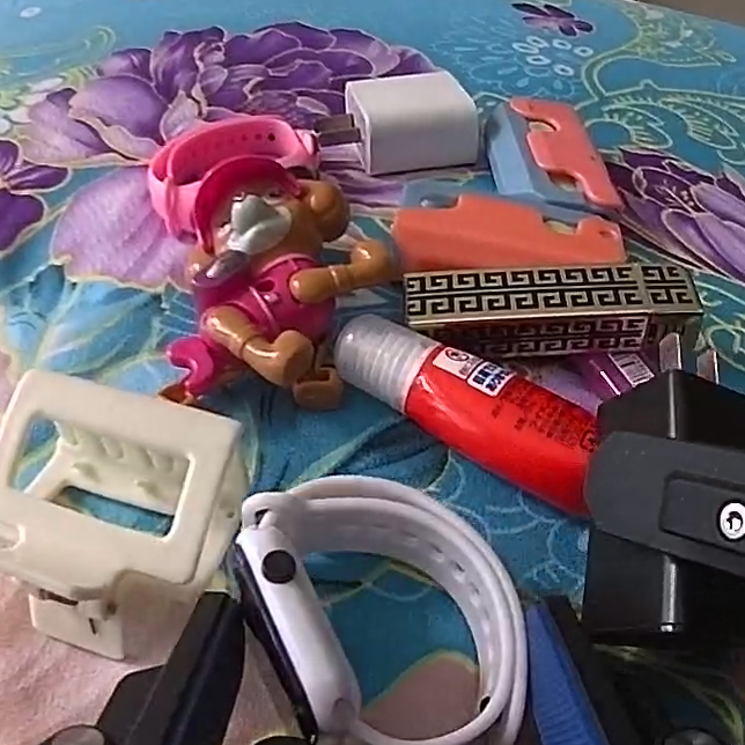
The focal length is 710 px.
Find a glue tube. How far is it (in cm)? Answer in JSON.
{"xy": [500, 419], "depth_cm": 15.8}
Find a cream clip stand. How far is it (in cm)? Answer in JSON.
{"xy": [102, 581], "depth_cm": 12.3}
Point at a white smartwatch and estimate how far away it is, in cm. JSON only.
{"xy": [346, 514], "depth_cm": 13.9}
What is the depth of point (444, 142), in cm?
24.9
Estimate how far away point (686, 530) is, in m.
0.099
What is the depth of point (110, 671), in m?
0.134
